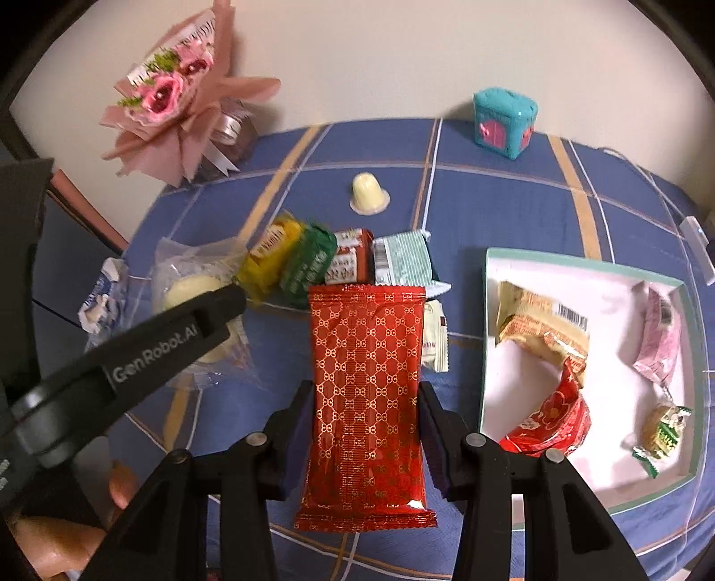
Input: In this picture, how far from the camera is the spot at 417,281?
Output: I'd say 230 millimetres.
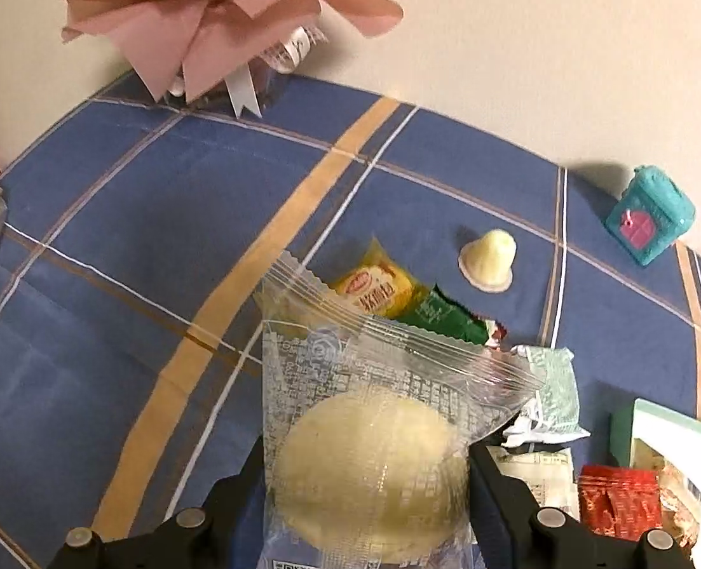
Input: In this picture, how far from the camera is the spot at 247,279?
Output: I'd say 277 millimetres.
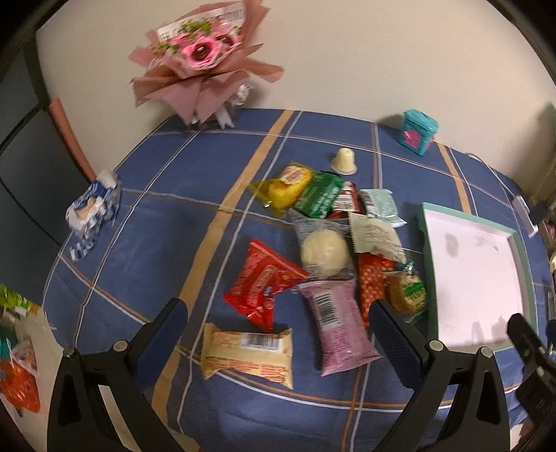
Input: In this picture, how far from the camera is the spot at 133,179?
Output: I'd say 403 millimetres.
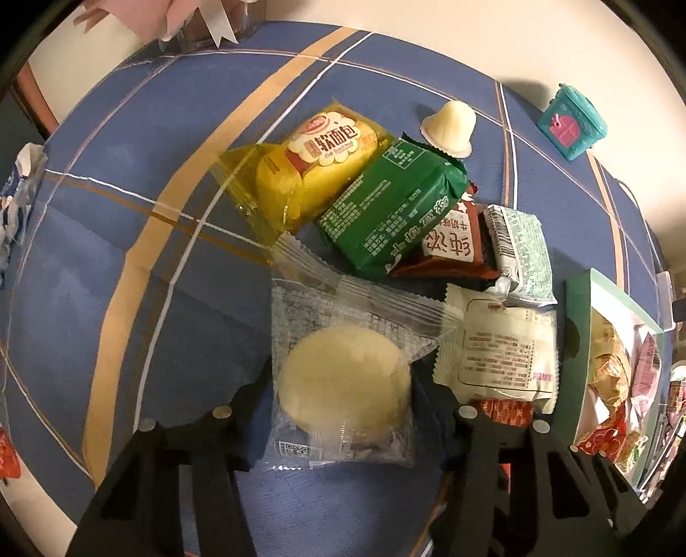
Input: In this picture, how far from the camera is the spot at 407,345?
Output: I'd say 99 millimetres.
